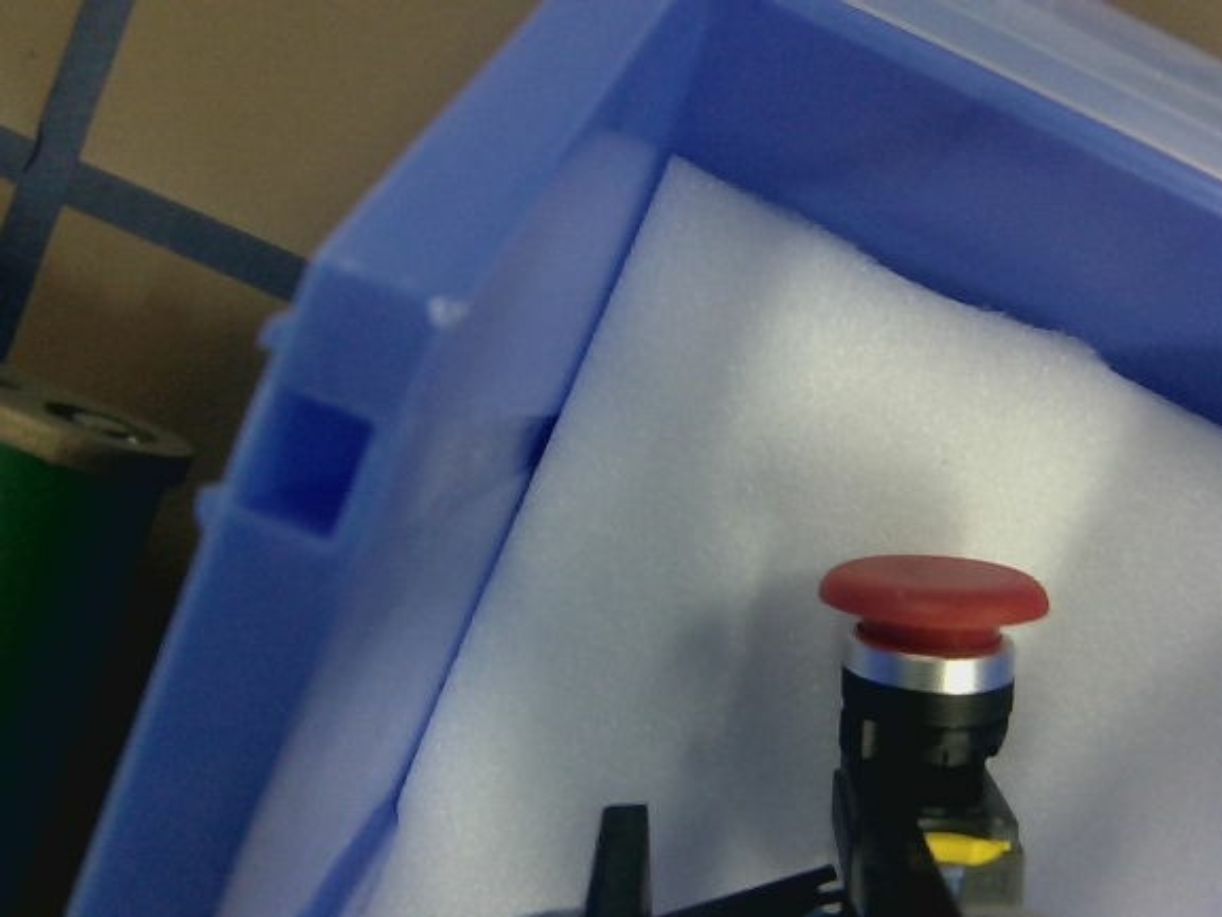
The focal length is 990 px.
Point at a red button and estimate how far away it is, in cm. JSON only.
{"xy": [935, 634], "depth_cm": 16.3}
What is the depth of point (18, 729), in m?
0.152
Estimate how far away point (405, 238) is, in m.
0.081
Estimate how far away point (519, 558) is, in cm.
19.2
